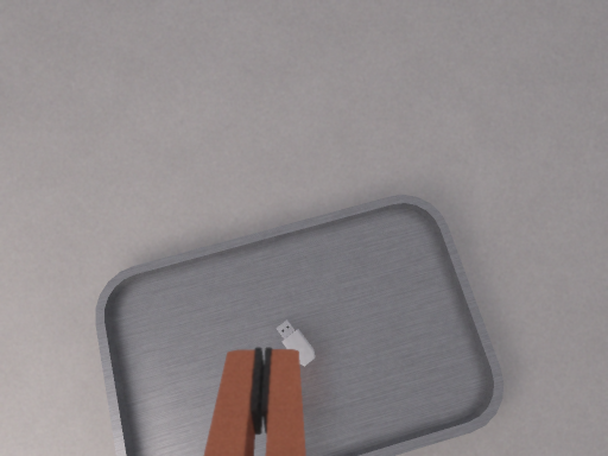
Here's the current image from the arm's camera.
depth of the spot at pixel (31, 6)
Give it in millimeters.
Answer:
Approximately 481 mm
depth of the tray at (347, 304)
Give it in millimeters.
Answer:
Approximately 397 mm
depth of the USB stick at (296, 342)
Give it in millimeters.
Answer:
Approximately 382 mm
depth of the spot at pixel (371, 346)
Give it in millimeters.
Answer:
Approximately 388 mm
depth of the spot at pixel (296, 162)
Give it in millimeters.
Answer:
Approximately 434 mm
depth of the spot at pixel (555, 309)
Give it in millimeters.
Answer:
Approximately 397 mm
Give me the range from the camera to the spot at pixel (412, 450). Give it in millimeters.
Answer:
Approximately 370 mm
